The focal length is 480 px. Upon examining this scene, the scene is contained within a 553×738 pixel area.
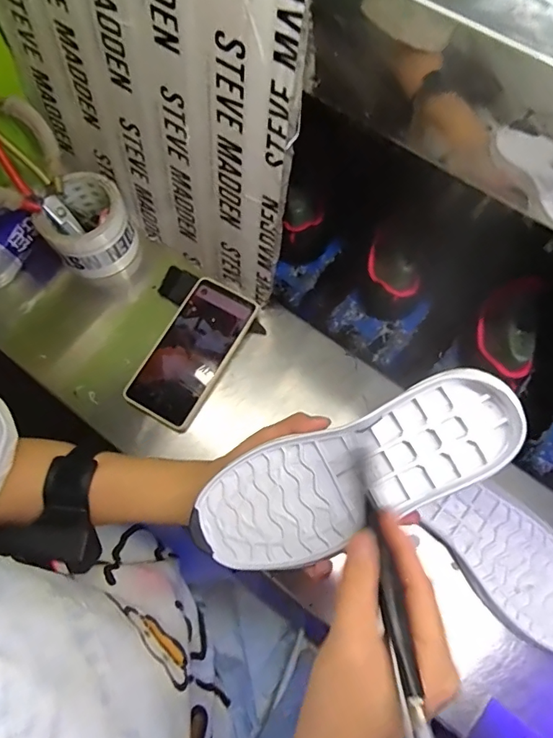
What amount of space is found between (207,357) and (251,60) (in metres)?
0.290

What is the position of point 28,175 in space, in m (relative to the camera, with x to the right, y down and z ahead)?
(-0.300, -0.234, 0.580)

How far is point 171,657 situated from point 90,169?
0.514m

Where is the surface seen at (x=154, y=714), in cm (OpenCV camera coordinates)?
(-7.9, 22.3, 31.0)

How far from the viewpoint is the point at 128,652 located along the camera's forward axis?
324 mm

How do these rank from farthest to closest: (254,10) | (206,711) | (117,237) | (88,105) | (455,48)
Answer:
1. (455,48)
2. (117,237)
3. (88,105)
4. (206,711)
5. (254,10)

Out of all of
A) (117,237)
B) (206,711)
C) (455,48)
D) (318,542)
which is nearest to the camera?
(318,542)

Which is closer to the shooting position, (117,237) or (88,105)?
(88,105)

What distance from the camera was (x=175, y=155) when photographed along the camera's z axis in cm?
45.5

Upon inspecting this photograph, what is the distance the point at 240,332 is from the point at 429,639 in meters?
0.363

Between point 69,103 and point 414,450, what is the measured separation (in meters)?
0.493

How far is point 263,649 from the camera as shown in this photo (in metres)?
0.550

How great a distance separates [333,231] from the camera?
2.059ft

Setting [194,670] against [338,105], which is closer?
[338,105]

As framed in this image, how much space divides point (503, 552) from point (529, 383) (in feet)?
0.706

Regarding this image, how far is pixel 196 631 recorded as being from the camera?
1.584ft

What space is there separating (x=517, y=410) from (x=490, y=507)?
0.657 feet

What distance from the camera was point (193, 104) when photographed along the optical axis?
394 millimetres

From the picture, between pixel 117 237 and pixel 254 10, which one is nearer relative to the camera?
pixel 254 10

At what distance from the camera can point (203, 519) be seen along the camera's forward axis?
14.47 inches

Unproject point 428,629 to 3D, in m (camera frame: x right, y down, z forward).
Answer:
(0.078, 0.134, 0.247)

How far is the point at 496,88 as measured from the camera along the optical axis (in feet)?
1.883

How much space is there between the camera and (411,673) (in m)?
0.235
